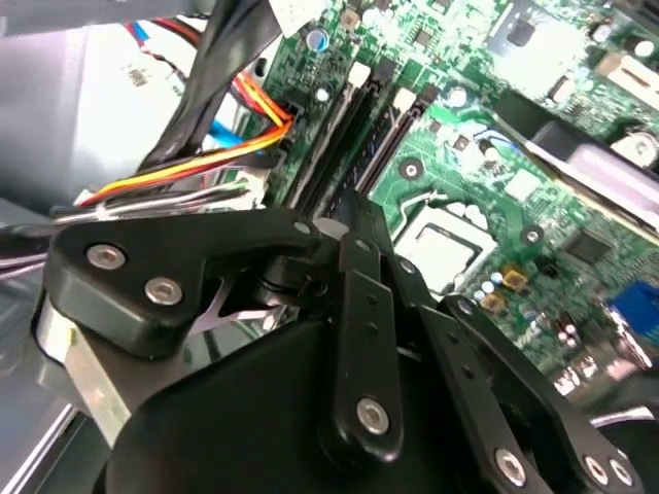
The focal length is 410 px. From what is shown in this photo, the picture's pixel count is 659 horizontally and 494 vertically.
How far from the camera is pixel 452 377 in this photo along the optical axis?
8.2cm

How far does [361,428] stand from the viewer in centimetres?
6.1

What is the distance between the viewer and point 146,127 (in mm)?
218

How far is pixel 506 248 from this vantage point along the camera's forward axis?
0.219 meters

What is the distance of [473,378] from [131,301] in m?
0.068

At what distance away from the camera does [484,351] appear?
0.110 metres

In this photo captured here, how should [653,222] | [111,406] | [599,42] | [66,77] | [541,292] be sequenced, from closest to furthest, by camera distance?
1. [111,406]
2. [653,222]
3. [599,42]
4. [66,77]
5. [541,292]

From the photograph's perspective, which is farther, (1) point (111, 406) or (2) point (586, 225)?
(2) point (586, 225)

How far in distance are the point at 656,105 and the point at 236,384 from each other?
195 mm

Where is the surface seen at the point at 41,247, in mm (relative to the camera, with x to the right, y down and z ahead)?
(-113, 2, 160)

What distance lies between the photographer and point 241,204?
0.624 feet

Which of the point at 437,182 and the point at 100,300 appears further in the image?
the point at 437,182

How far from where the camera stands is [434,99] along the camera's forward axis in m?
0.164

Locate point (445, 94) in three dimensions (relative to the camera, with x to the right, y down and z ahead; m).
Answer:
(0.052, -0.066, 0.180)

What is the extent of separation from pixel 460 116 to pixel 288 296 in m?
0.123

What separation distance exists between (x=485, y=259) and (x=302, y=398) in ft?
0.572

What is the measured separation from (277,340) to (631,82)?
17.6 centimetres

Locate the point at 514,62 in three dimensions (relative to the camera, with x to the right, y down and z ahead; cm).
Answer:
(7.9, -7.7, 17.1)

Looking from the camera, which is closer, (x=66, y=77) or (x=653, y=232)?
(x=653, y=232)

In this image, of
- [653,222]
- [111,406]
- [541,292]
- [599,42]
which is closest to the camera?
[111,406]

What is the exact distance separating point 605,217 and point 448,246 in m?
0.080

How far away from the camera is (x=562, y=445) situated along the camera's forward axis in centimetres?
8.4

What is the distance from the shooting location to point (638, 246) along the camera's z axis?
0.212 m
